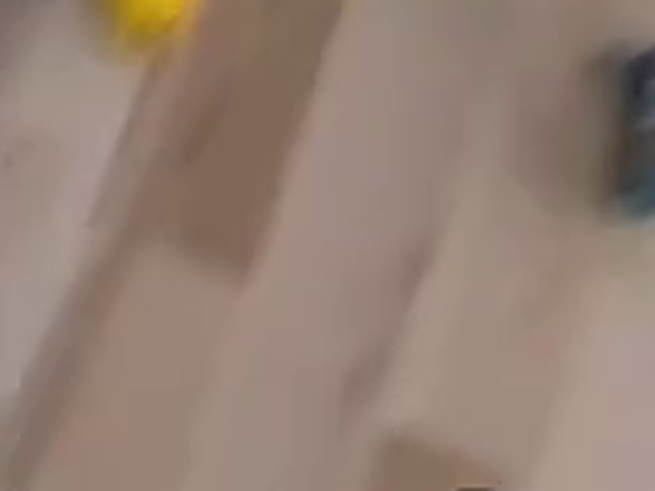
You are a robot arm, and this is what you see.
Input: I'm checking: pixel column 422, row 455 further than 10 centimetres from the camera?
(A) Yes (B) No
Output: A
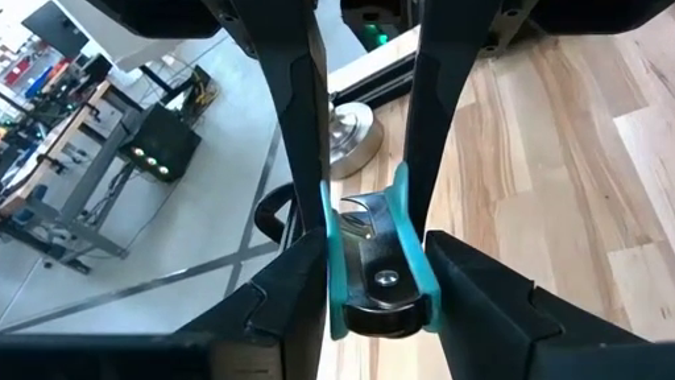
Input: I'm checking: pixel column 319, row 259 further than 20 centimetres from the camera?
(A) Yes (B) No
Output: B
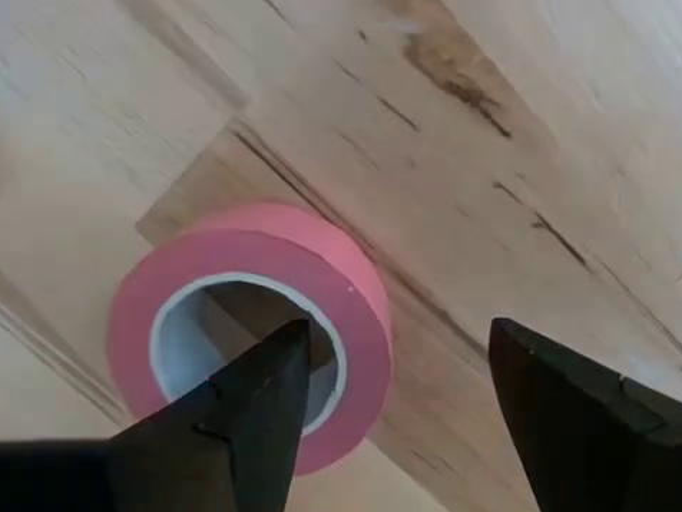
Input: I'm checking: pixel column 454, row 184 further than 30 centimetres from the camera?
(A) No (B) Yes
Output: A
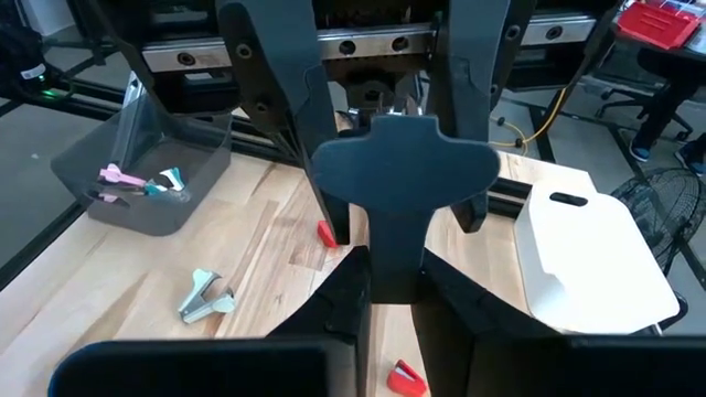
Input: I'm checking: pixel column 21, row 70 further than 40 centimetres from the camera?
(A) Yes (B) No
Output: A
